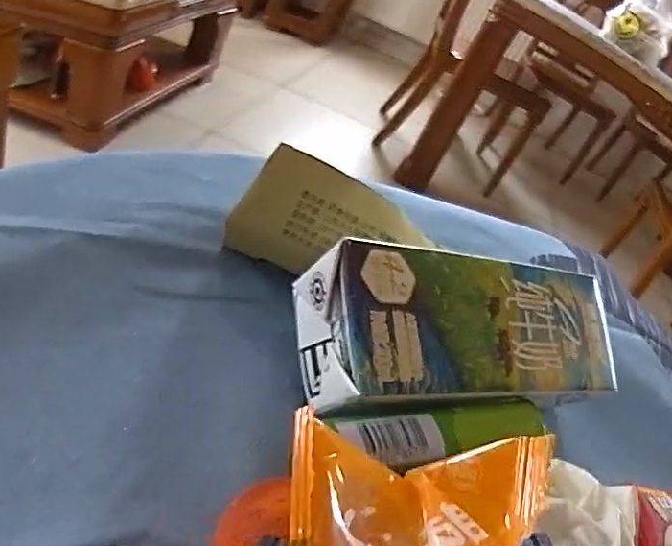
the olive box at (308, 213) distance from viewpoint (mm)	226
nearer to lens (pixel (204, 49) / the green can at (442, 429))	green can at (442, 429)
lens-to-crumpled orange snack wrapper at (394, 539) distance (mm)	117
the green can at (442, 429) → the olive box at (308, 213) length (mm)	97
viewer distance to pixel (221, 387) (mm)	188
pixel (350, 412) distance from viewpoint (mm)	174
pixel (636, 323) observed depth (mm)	335
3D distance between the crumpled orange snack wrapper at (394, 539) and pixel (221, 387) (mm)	88
